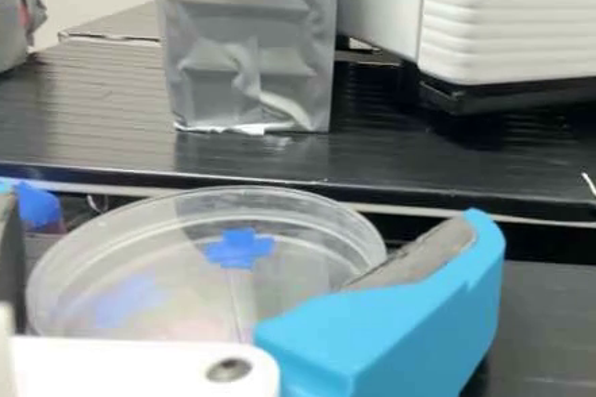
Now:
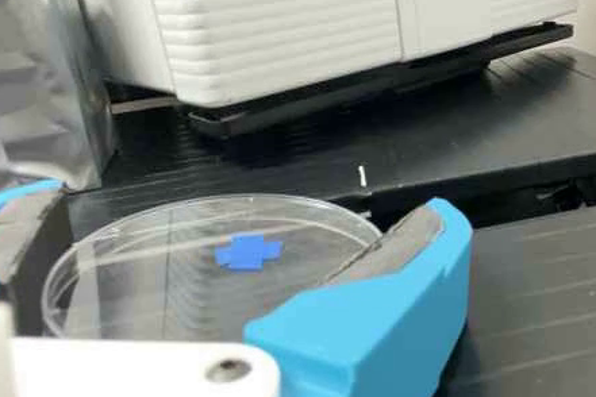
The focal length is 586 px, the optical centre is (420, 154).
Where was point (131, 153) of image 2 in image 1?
[344, 104]
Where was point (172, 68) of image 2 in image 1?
[423, 37]
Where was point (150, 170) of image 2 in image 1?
[368, 126]
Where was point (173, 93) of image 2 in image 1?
[411, 60]
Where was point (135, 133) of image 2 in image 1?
[345, 84]
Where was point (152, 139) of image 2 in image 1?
[358, 94]
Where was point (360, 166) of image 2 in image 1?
[583, 173]
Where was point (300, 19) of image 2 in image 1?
[554, 16]
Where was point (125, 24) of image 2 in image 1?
out of view
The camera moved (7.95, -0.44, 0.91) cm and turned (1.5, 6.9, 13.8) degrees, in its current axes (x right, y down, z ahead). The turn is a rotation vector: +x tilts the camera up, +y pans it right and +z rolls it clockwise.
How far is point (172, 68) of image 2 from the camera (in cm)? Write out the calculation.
Match in image 1: (423, 37)
Lens distortion: small
With the camera's turn undone = (423, 37) rotated by (-1.5, -6.9, -13.8) degrees = (327, 63)
Disparity in x = 327 − 172 = 155 px
Pixels from centre = 327 − 420 = -93 px
Depth = (focal length × move right − pixels from centre × move ahead) ÷ disparity = (586 × 7.95 − (-93) × 0.91) ÷ 155 = (4658.7 − (-84.63)) ÷ 155 = 4743.33 ÷ 155 = 30.6 cm
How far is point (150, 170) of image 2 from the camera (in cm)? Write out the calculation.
Match in image 1: (368, 126)
Lens distortion: small
With the camera's turn undone = (368, 126) rotated by (-1.5, -6.9, -13.8) degrees = (293, 163)
Disparity in x = 293 − 150 = 143 px
Pixels from centre = 293 − 420 = -127 px
Depth = (focal length × move right − pixels from centre × move ahead) ÷ disparity = (586 × 7.95 − (-127) × 0.91) ÷ 143 = (4658.7 − (-115.57)) ÷ 143 = 4774.27 ÷ 143 = 33.4 cm
